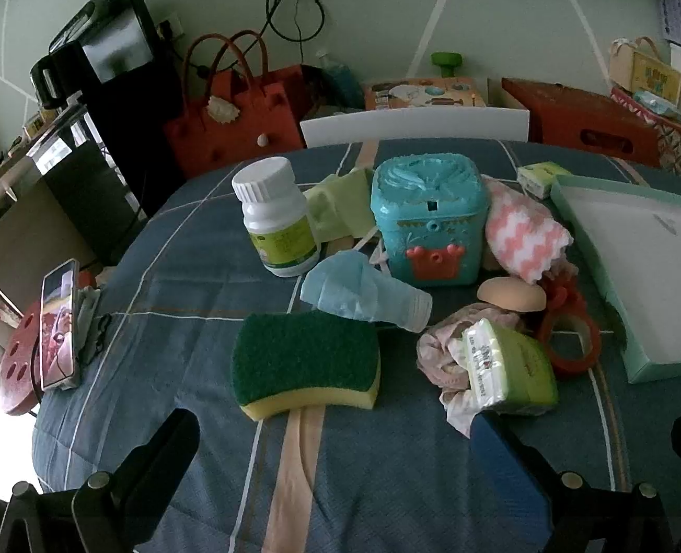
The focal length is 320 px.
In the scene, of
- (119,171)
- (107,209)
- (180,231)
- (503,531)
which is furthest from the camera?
(107,209)

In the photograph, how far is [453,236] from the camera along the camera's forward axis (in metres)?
0.204

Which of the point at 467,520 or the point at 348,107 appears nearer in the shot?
the point at 467,520

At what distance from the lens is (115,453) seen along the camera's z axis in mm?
186

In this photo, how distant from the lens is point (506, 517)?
0.120 m

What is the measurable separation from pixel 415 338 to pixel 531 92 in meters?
0.612

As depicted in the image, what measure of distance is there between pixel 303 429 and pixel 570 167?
1.517 feet

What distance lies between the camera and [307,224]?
27.2 centimetres

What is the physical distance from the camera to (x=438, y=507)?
134mm

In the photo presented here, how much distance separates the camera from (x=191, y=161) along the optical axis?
0.607 m

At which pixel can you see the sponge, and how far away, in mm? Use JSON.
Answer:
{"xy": [306, 362], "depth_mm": 190}

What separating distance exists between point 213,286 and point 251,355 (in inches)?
5.28

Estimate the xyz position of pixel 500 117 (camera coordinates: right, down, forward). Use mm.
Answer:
(266, -276, 443)

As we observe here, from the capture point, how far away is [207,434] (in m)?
0.193

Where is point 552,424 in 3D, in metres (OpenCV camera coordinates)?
(0.132, 0.085, 0.150)

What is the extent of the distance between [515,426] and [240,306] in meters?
0.239

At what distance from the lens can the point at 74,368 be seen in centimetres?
25.0

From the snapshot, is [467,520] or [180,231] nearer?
[467,520]
